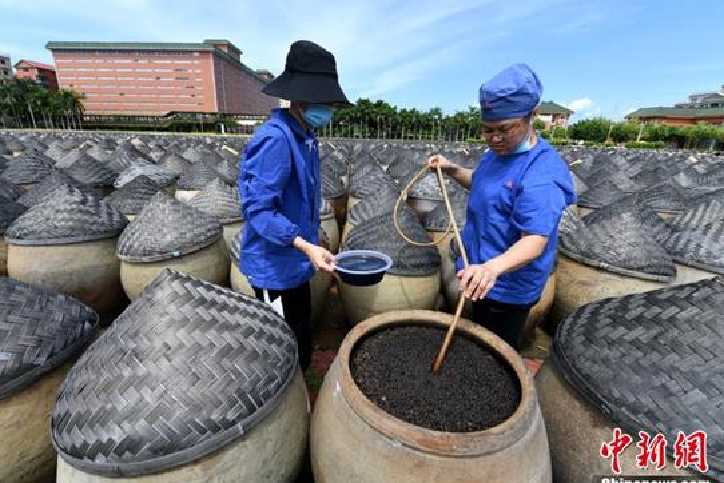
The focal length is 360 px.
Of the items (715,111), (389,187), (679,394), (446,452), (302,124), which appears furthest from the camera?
(715,111)

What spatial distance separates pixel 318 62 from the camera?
2188mm

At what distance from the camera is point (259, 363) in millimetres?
1903

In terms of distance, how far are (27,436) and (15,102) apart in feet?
259

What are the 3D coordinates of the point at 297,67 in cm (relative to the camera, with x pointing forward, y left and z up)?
(219, 40, 107)

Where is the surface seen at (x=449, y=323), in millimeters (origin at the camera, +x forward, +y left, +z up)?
(2182, -518, -488)

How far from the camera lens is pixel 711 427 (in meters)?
1.61

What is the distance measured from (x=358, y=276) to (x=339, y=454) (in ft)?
3.20

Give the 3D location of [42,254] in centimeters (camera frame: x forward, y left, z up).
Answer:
(365, 334, -13)

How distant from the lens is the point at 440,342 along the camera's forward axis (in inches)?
82.6

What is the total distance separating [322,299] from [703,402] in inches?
126

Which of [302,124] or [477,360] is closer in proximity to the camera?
[477,360]

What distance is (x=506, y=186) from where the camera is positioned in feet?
6.83

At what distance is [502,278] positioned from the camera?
2315 mm

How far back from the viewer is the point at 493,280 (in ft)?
5.75

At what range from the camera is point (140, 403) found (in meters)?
1.65

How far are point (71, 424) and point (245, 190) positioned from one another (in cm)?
148

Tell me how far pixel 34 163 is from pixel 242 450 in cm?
990

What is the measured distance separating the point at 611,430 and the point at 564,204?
1.12 metres

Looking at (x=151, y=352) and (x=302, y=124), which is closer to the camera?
(x=151, y=352)

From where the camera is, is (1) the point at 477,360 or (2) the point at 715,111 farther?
(2) the point at 715,111

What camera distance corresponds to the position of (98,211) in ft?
13.3

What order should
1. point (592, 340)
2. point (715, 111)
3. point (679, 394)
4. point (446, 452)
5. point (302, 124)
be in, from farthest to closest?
point (715, 111) → point (302, 124) → point (592, 340) → point (679, 394) → point (446, 452)
